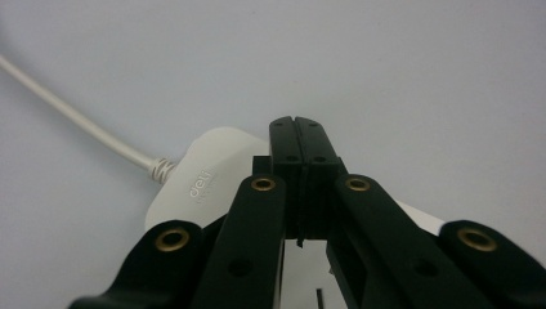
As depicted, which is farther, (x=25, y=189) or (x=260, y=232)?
(x=25, y=189)

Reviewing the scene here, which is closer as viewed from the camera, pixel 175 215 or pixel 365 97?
pixel 175 215

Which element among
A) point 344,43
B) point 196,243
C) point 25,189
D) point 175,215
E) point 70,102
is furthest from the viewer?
point 344,43

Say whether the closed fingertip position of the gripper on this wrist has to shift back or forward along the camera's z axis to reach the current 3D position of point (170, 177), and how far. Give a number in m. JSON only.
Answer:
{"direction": "forward", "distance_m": 0.021}

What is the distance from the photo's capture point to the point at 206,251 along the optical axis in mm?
64

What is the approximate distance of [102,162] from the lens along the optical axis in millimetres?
167

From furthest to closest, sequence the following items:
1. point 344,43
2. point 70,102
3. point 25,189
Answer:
point 344,43
point 70,102
point 25,189

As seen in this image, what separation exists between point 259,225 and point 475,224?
5.1cm

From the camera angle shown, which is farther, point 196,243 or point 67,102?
point 67,102

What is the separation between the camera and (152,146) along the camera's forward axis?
175 mm

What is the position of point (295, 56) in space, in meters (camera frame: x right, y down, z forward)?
(0.017, -0.076, 0.213)

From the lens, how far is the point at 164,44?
217mm

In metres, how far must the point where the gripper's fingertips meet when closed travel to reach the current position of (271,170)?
0.022

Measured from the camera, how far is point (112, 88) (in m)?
0.196

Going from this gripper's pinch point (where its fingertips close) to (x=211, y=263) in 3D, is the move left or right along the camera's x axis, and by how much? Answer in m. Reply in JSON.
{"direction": "left", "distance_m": 0.022}

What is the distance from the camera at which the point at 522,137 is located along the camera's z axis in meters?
0.185

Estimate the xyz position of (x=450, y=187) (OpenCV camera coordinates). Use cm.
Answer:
(10.6, 2.0, 16.7)

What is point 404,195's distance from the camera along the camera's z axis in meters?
0.164

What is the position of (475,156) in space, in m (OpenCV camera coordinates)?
(0.129, 0.001, 0.177)

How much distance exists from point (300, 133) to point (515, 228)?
0.145 m

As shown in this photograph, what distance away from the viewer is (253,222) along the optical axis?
0.064 m

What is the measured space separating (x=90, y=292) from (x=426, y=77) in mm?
249

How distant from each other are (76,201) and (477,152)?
0.801 ft

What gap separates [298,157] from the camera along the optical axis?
8.7 cm

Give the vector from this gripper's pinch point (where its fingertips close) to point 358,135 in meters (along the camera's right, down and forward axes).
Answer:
(0.046, -0.014, 0.070)

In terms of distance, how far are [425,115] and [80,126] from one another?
222mm
